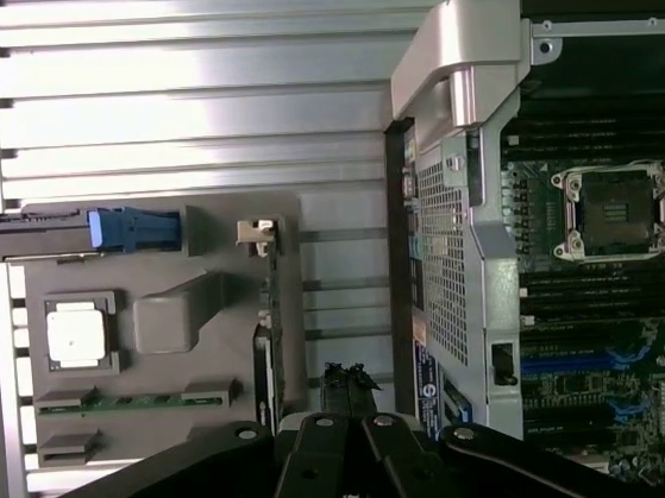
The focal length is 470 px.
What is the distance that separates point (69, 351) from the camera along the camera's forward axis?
35.1cm

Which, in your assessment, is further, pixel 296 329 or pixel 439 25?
pixel 296 329

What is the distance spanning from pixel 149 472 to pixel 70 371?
0.322m

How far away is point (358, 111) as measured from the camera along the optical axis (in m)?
0.375

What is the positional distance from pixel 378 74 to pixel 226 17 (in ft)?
0.426

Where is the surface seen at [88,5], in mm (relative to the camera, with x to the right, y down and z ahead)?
(-194, -194, 363)

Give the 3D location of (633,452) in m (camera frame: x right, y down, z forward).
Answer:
(0.243, 0.164, 0.381)

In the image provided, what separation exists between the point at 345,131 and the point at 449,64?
0.167 m

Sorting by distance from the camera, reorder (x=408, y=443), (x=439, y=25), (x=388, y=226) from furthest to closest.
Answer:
(x=388, y=226) > (x=439, y=25) > (x=408, y=443)

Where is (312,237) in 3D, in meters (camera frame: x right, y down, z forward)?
(-0.017, -0.010, 0.379)

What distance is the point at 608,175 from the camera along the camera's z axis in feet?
1.206

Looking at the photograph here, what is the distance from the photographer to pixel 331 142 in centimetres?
37.6

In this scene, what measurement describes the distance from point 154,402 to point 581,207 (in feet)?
1.186

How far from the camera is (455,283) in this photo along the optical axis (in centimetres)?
25.8

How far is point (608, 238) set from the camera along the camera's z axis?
37.0cm

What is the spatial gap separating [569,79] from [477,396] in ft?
0.738

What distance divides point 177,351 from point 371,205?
202mm

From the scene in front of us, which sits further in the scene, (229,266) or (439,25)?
(229,266)

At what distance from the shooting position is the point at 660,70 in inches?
11.76

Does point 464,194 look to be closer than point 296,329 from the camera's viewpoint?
Yes

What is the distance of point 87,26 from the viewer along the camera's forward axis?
1.192 ft

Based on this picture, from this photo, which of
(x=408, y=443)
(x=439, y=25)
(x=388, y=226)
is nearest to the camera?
(x=408, y=443)

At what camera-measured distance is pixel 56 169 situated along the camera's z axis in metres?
0.368
